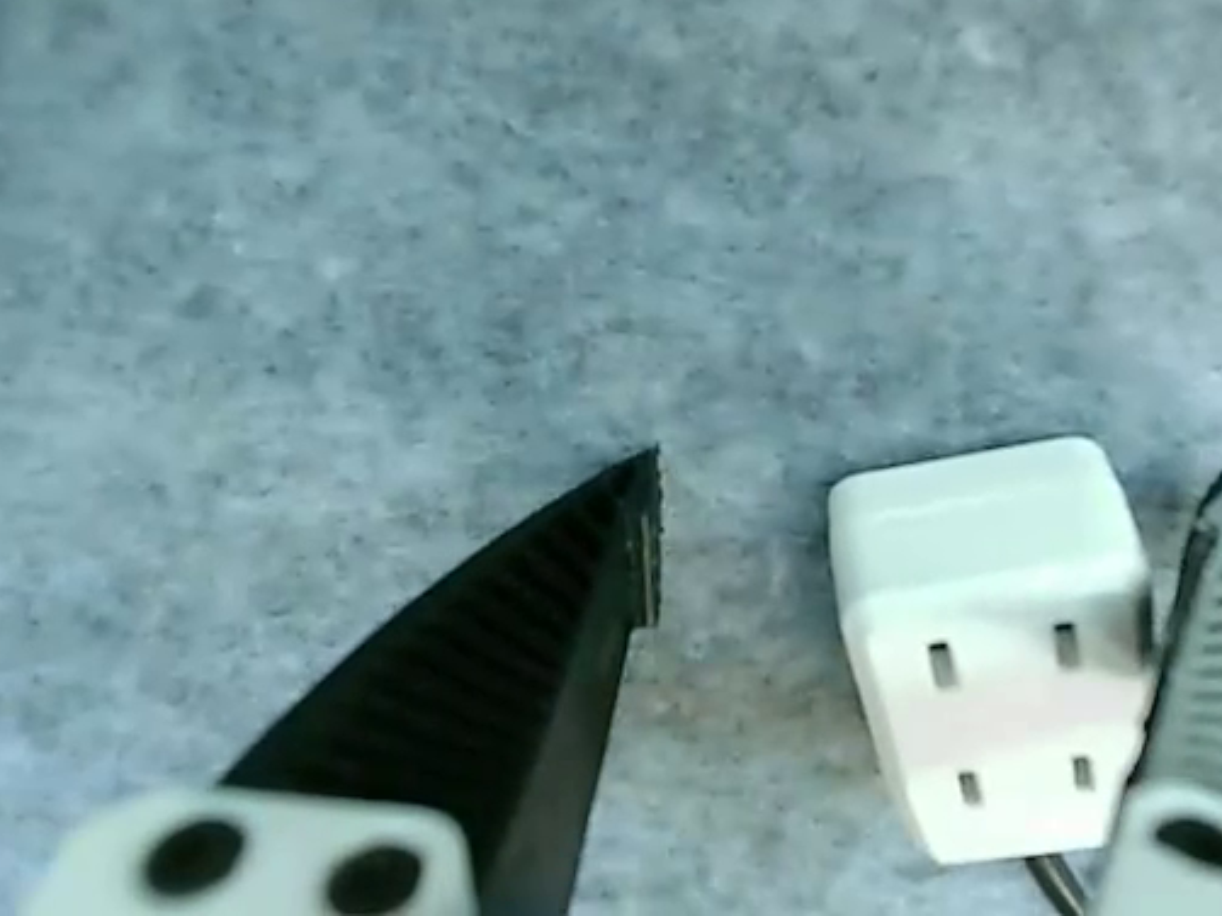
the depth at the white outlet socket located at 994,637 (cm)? 10.5 cm
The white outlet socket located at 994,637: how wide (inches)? 1.1 in
